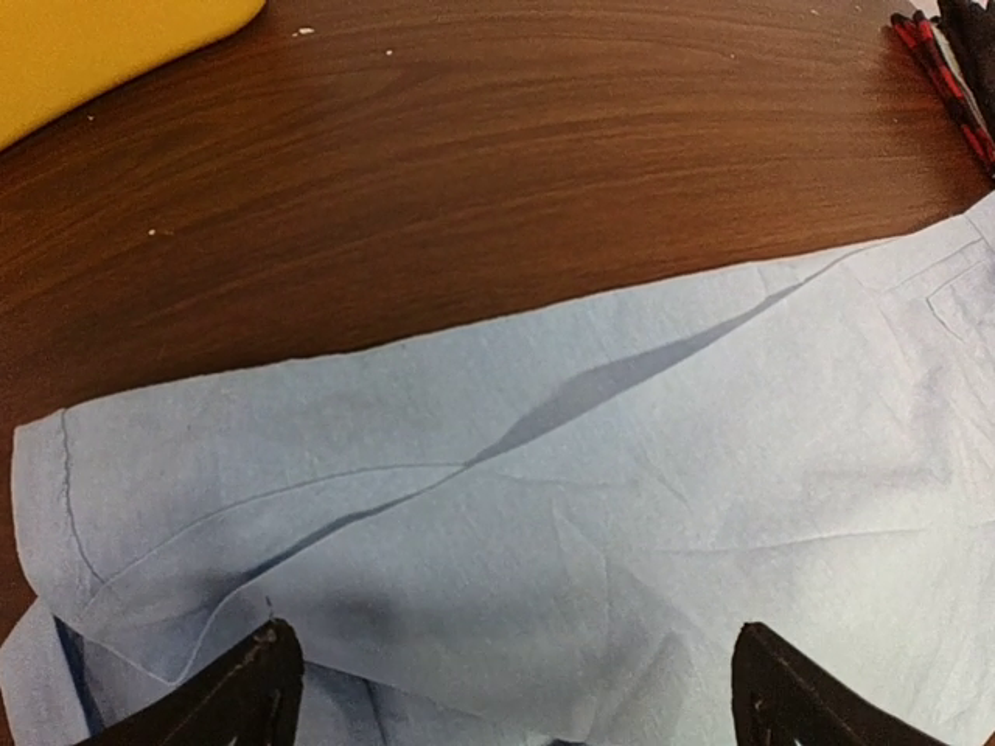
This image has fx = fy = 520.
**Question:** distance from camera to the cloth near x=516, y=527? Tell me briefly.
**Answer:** 0.144 metres, roughly.

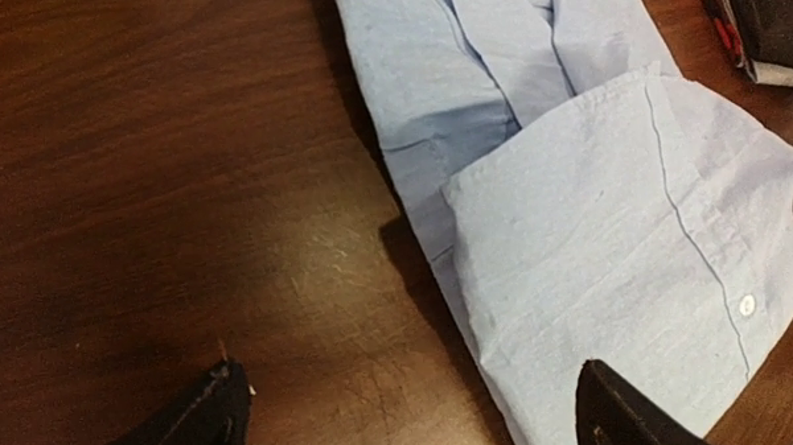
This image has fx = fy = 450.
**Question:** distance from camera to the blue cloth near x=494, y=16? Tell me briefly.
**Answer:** 0.235 metres, roughly.

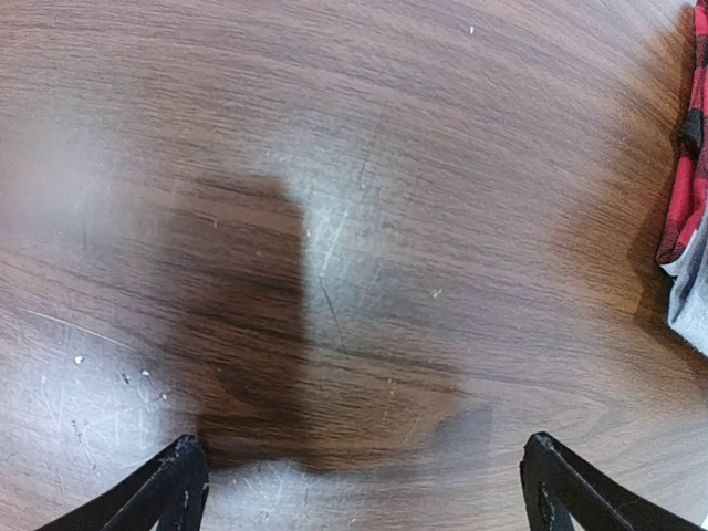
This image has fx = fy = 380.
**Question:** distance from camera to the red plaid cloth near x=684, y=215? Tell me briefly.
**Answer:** 0.123 metres, roughly.

